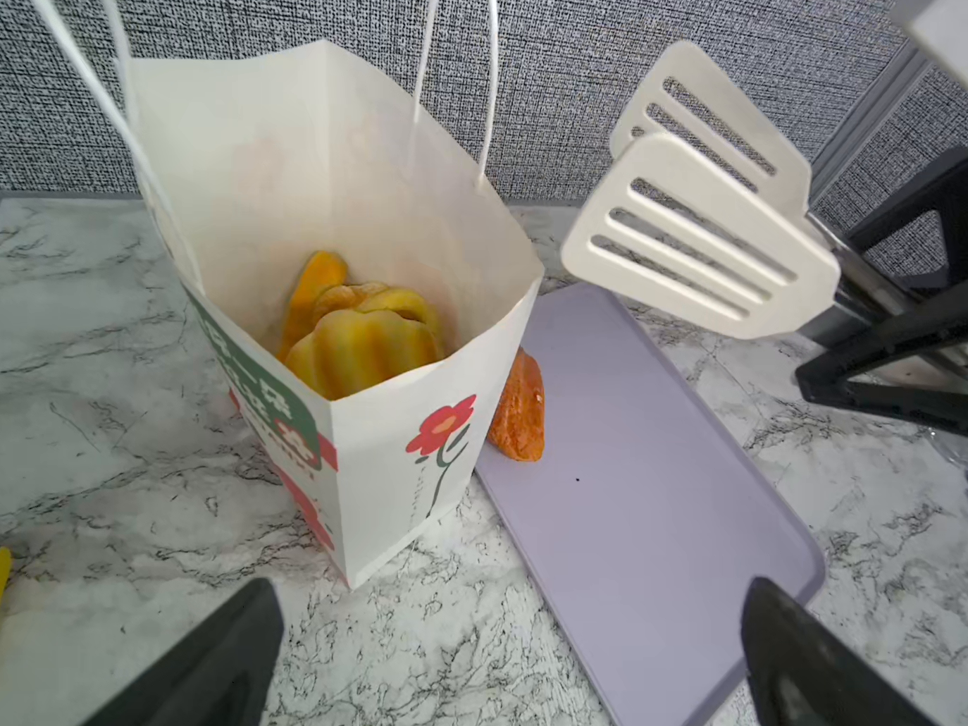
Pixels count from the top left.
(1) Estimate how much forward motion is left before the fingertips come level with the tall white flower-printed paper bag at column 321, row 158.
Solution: approx. 286 millimetres
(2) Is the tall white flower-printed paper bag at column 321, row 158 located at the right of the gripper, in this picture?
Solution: nope
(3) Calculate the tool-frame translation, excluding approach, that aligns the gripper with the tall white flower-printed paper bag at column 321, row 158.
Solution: left: 125 millimetres; up: 42 millimetres
